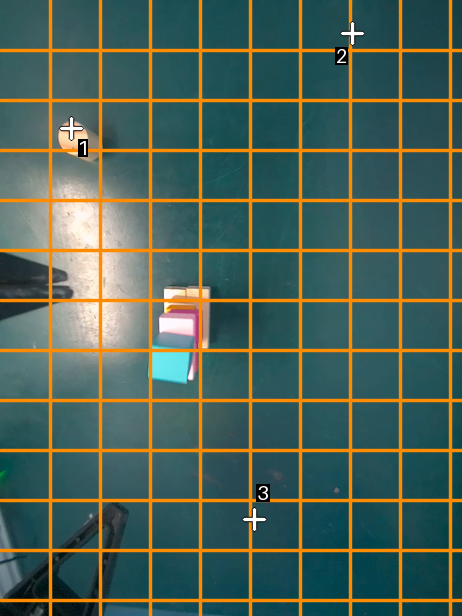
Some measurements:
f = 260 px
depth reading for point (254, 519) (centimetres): 42.2
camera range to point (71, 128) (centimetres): 22.4
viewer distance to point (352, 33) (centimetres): 21.7
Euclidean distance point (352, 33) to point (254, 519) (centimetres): 59.7
